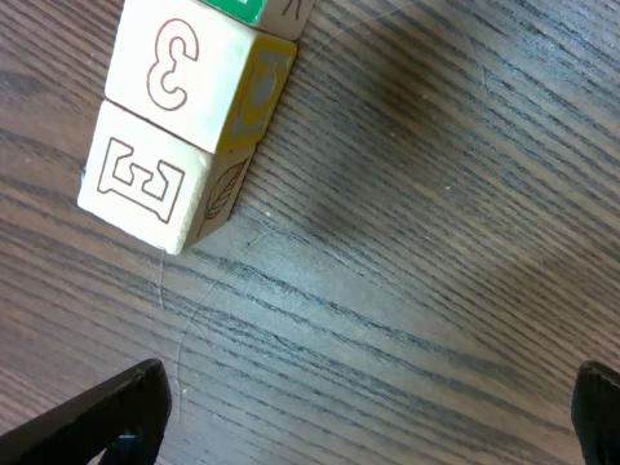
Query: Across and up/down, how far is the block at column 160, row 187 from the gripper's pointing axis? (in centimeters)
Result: Left by 5.1 cm and up by 3.8 cm
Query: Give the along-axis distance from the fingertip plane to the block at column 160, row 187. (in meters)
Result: 0.026 m
